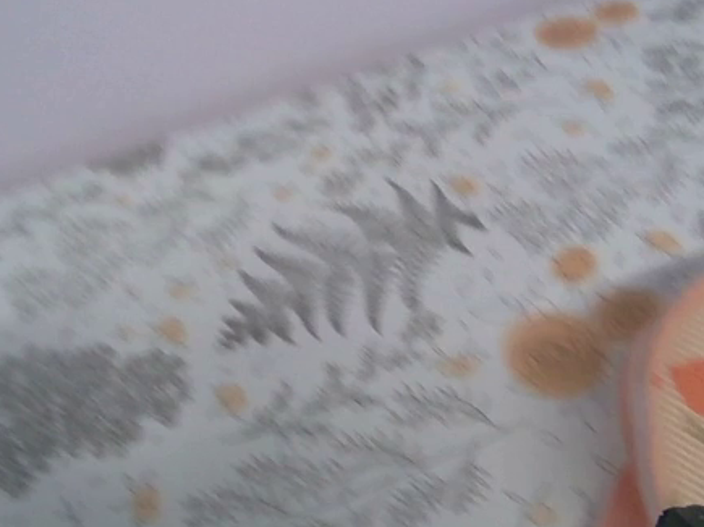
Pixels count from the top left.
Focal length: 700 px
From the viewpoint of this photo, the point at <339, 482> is 29.6 centimetres away.
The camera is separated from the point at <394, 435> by 30.7 centimetres.
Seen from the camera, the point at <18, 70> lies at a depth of 42.7 centimetres.
